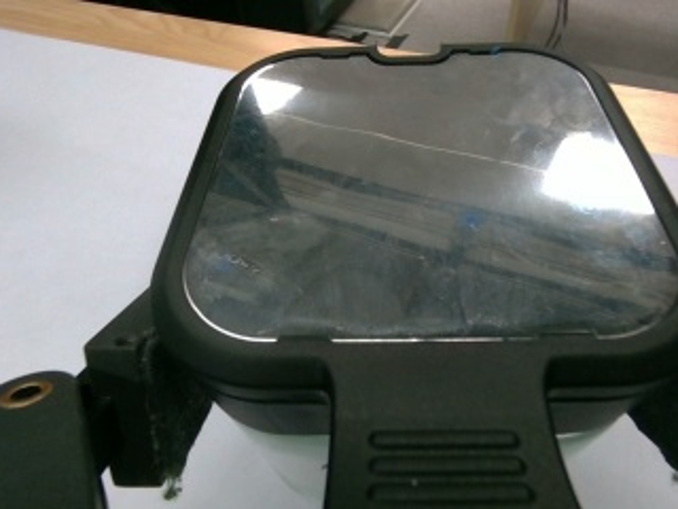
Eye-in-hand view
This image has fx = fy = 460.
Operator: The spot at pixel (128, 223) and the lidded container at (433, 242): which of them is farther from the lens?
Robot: spot at pixel (128, 223)
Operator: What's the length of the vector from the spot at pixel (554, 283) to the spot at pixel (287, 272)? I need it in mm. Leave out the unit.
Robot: 39
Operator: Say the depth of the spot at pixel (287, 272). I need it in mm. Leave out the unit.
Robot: 69
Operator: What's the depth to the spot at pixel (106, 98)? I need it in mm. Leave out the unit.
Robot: 306
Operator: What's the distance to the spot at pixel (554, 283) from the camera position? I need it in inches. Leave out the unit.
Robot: 2.5
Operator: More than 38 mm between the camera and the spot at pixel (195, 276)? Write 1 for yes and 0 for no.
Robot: 1
